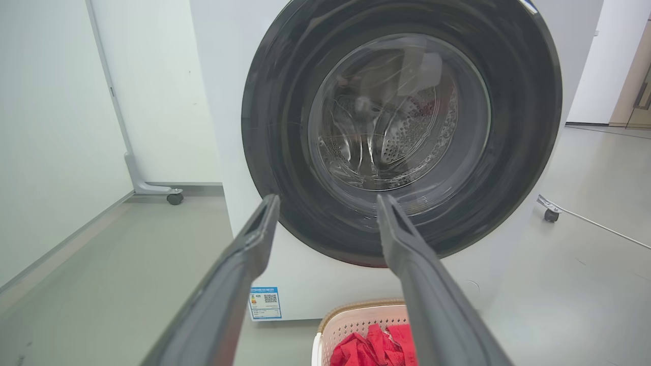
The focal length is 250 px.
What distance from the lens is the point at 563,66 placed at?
356mm

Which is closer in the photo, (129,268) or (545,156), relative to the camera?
(545,156)

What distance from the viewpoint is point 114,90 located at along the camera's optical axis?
0.931m

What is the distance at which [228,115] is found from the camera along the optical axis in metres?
0.372

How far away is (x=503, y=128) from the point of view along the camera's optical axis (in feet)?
1.260

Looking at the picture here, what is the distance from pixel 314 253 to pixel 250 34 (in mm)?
384

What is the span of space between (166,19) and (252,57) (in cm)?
79.8

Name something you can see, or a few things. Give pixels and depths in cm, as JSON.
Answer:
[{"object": "basket", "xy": [356, 320], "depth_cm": 50.3}]

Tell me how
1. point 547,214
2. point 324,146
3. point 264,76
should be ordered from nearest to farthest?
point 264,76
point 324,146
point 547,214

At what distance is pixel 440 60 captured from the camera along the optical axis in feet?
1.149

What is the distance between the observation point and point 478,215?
0.446 meters

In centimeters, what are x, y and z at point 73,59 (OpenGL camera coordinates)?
(-81.3, 43.3, -73.3)

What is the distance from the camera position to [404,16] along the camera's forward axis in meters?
0.304

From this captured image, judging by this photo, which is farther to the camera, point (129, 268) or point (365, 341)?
point (129, 268)

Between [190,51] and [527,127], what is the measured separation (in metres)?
1.049

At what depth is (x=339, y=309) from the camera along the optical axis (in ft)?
1.594

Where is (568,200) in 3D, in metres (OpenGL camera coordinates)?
(1.253, -0.030, -1.224)

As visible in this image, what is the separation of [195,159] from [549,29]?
46.51 inches
